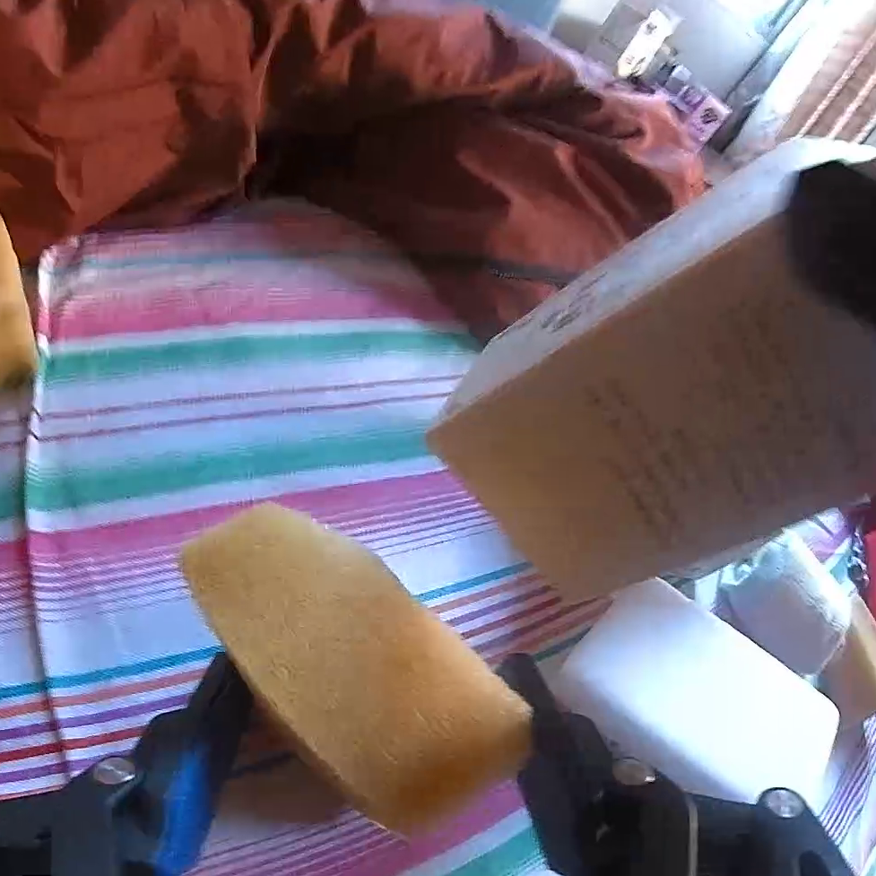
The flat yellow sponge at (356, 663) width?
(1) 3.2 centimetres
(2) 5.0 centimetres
(1) 3.2 centimetres
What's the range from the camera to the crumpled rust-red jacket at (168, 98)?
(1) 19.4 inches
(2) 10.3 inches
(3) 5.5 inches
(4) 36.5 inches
(3) 5.5 inches
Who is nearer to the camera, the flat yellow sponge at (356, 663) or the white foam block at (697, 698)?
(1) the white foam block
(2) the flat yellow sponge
(2) the flat yellow sponge
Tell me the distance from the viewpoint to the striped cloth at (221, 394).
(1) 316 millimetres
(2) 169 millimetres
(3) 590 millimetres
(2) 169 millimetres
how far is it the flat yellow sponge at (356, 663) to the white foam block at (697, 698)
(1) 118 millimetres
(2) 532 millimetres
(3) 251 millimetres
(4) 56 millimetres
(1) 118 millimetres
